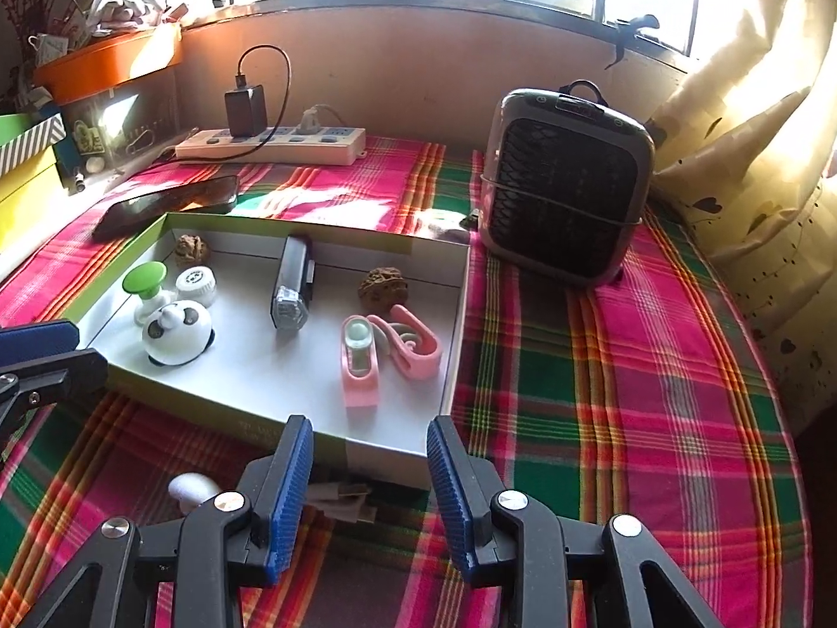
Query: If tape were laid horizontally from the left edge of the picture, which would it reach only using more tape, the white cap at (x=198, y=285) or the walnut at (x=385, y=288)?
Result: the walnut
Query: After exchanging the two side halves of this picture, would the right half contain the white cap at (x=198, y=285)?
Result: yes
